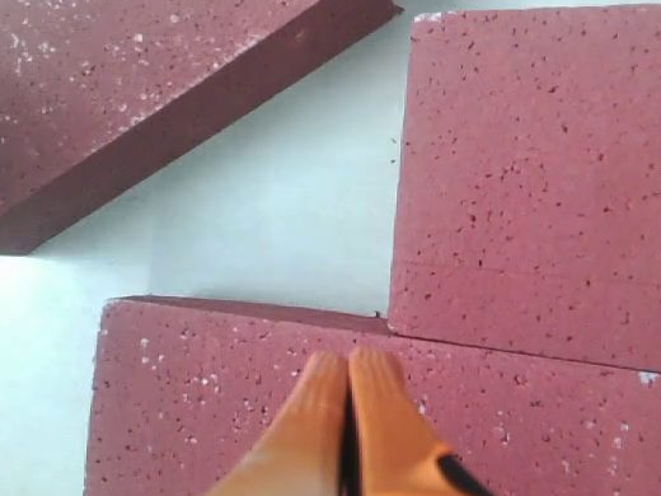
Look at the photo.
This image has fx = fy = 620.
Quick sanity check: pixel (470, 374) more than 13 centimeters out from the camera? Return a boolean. True
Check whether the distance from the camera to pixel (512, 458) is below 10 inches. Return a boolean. True
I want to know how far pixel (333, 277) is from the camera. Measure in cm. 29
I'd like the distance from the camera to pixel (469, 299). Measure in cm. 22
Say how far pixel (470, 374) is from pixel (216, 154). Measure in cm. 17
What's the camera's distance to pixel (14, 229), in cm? 31
